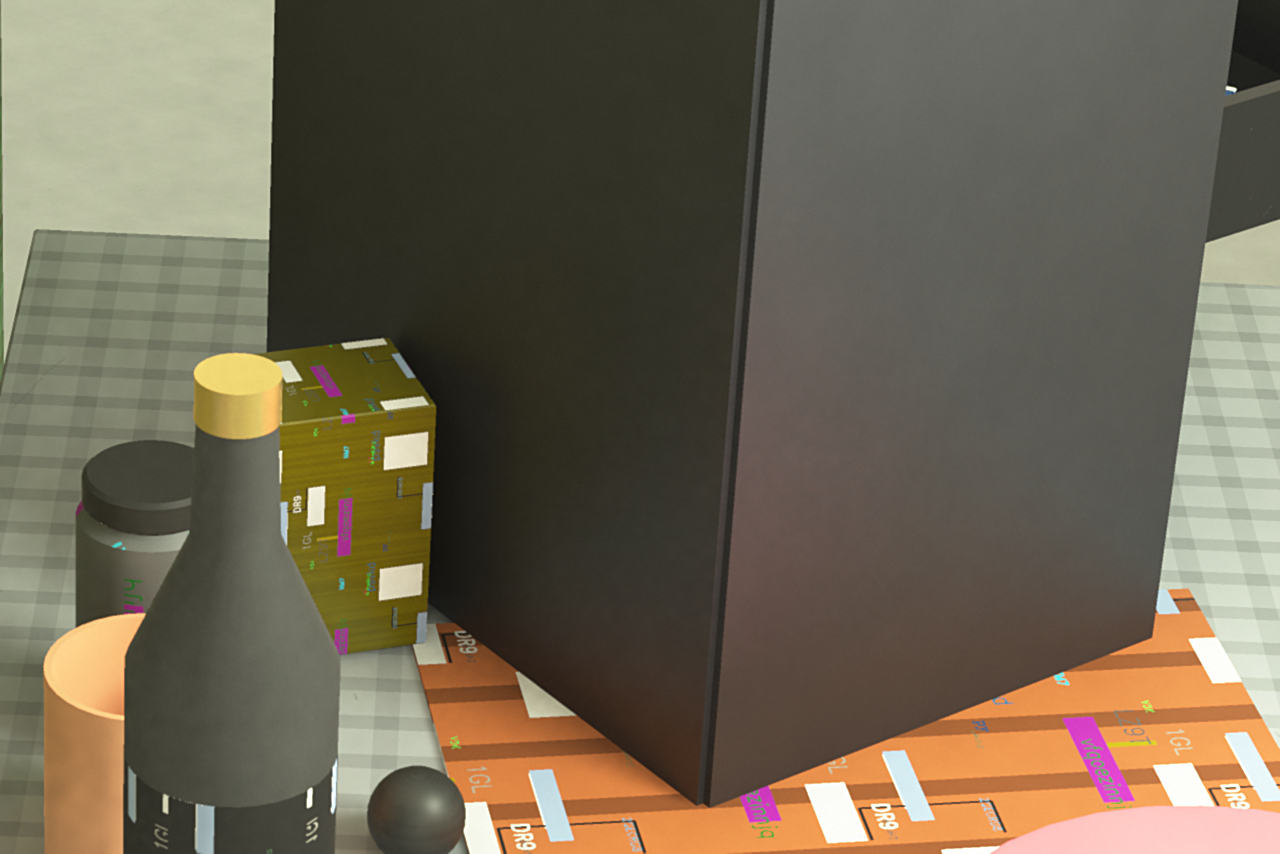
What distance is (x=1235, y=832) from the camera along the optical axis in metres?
1.829

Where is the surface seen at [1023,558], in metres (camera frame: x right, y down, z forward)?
(0.163, 0.056, 1.914)

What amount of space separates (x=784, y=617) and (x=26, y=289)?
55.6 cm

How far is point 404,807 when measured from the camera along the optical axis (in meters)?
1.787

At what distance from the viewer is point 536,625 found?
191.7cm

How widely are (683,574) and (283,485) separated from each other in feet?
0.604

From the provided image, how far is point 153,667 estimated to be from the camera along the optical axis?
156.1cm

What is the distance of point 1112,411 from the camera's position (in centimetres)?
191.0

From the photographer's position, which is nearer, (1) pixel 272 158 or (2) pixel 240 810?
(2) pixel 240 810

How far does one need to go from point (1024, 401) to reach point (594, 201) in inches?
8.13

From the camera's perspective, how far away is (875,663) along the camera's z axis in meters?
1.882

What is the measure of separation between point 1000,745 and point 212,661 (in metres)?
0.471

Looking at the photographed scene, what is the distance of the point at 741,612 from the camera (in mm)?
1815

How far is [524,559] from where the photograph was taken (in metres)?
1.912

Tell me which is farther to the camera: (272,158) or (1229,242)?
(1229,242)

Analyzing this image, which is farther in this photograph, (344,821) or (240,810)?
(344,821)

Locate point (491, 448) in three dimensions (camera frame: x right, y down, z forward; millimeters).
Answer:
(-63, 9, 1910)
